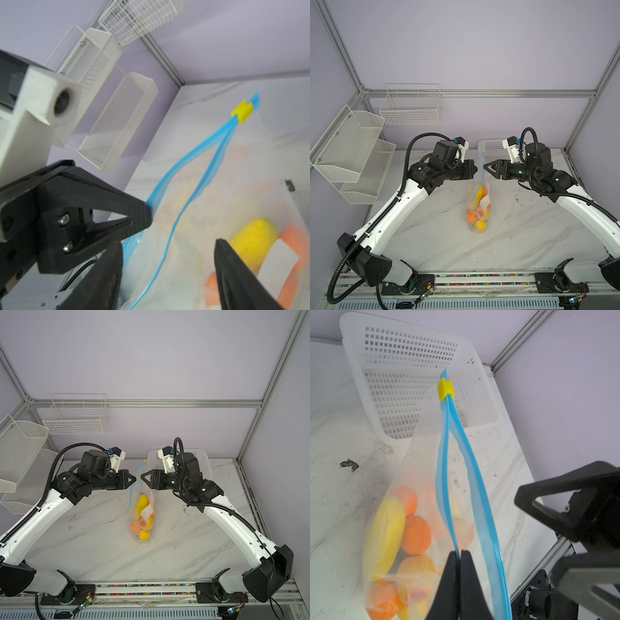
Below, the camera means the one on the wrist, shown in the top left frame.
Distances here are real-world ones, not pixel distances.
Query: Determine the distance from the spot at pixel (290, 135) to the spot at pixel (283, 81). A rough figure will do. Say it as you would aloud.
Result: seventeen centimetres
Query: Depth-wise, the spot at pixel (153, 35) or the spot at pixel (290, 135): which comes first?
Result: the spot at pixel (290, 135)
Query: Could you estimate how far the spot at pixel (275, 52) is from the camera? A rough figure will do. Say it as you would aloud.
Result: forty-five centimetres
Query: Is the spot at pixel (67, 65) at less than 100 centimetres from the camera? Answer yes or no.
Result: yes
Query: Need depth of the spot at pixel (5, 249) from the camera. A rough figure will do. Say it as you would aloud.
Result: eleven centimetres
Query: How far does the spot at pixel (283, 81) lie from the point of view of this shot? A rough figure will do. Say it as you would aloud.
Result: forty-five centimetres
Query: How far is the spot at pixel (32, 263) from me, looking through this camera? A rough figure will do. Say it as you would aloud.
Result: fourteen centimetres
